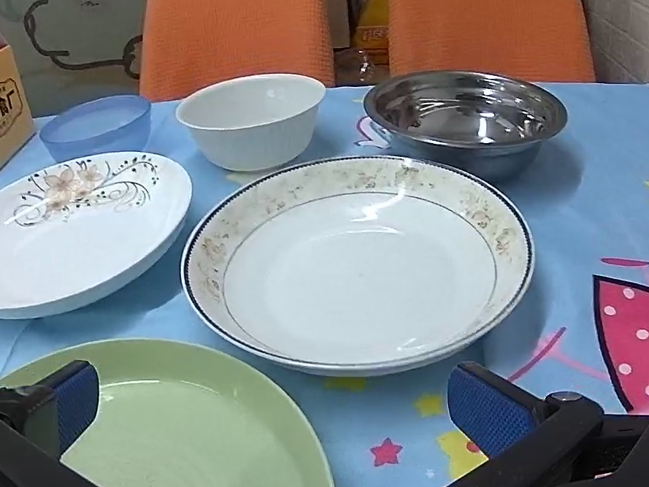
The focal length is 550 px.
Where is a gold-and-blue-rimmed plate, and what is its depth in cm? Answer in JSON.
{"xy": [358, 266], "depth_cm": 30.1}
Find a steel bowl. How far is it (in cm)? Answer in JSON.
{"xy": [468, 120], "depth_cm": 39.3}
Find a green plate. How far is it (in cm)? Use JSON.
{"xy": [198, 434], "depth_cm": 21.8}
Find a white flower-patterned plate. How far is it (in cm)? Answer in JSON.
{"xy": [66, 236], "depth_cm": 36.9}
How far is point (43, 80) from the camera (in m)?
1.658
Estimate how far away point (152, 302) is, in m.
0.299
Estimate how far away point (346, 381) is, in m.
0.234
